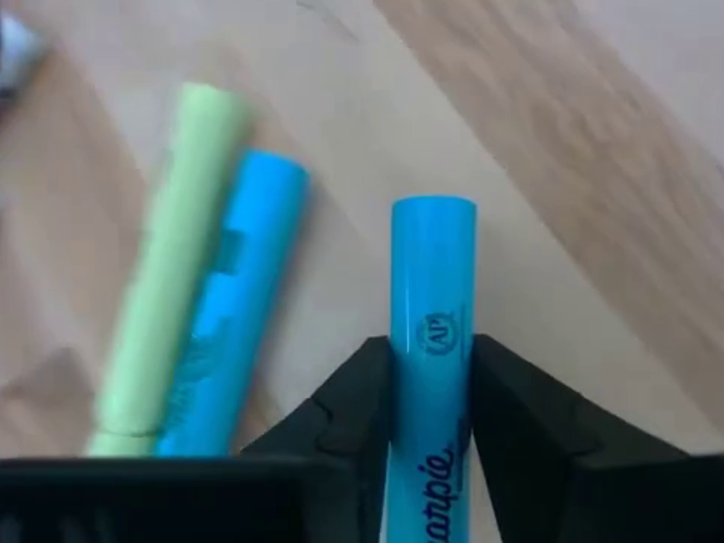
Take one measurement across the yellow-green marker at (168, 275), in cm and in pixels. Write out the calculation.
Physical size ≈ 1.6 cm
Edges: (136, 266), (198, 284)
Size in the image = √((198 − 136)² + (284 − 266)²) = 65 px
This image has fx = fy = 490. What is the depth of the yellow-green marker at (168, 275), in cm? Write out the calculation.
Distance from the camera = focal length × physical size / size in the image = 490 × 1.6 / 65 = 12.1 cm
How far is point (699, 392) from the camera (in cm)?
12.2
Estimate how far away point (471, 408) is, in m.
0.096
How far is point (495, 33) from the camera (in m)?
0.143
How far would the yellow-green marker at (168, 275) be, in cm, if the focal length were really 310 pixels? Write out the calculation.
Distance from the camera = focal length × physical size / size in the image = 310 × 1.6 / 65 = 7.6 cm
